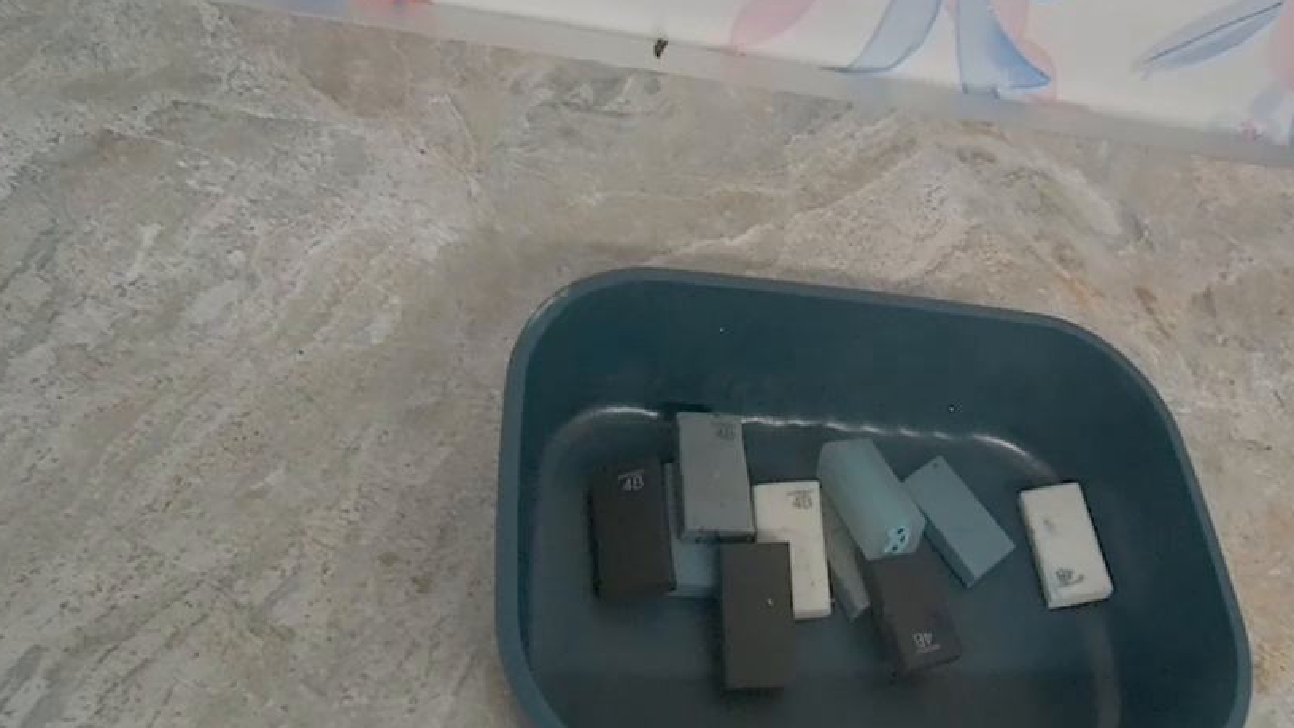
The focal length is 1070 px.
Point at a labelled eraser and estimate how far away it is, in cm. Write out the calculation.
Location: (965, 530)
Edges: (915, 473), (992, 566)
Size in the image = sqrt((992 - 915)**2 + (566 - 473)**2) = 121 px
Actual size ~ 4.4 cm
Depth = focal length * actual size / size in the image = 1070 * 4.4 / 121 = 38.9 cm
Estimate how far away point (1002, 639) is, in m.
0.40
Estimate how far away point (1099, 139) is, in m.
0.59
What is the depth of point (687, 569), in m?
0.36
